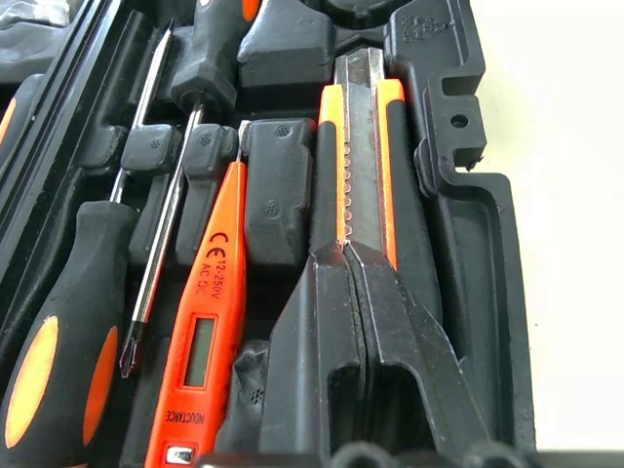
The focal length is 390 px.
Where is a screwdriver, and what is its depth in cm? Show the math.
Pixel: (59, 385)
Opposite edges: (40, 310), (117, 335)
Apparent span = √((117 - 40)² + (335 - 310)²) = 81 px
True span ≈ 2.3 cm
Distance = focal length · true span / apparent span = 390 · 2.3 / 81 = 11.1 cm
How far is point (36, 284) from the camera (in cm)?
12.0
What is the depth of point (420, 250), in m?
0.106
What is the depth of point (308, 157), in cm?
12.3
